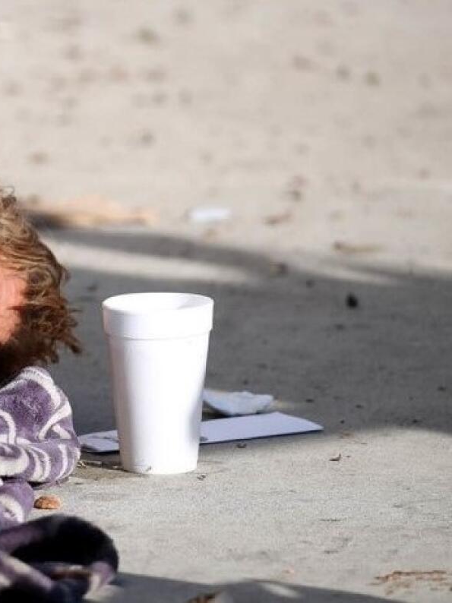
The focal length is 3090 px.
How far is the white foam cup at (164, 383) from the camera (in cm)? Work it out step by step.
Edges: (157, 292), (157, 474)
Real size ≈ 36.9 cm
Apparent size = 474 - 292 = 182 px
Distance from the camera = focal length · real size / apparent size = 3090 · 36.9 / 182 = 626.5 cm
